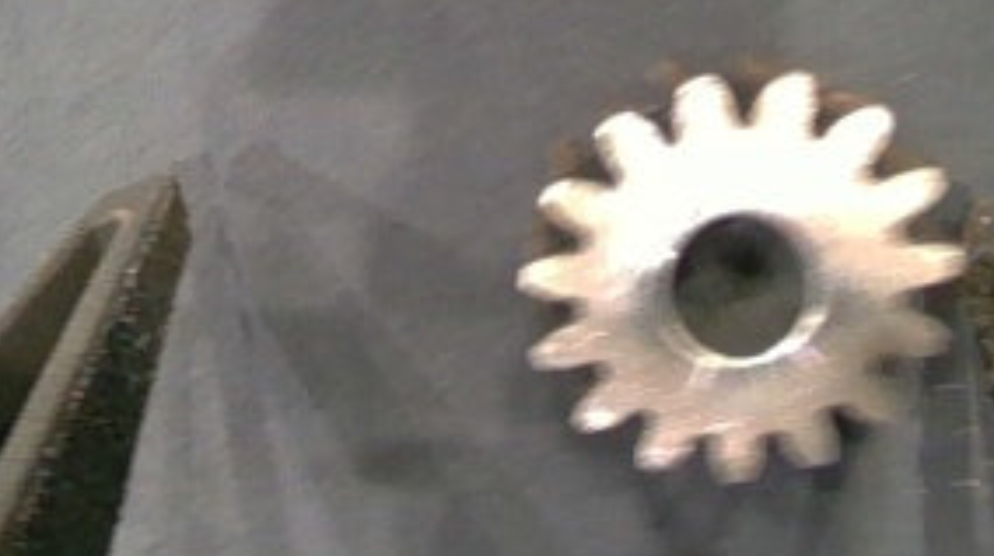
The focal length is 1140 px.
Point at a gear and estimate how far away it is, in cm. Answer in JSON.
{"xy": [768, 180], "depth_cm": 11.7}
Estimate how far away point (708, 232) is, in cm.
12.5
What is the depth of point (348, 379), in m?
0.145
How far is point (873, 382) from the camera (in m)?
0.120
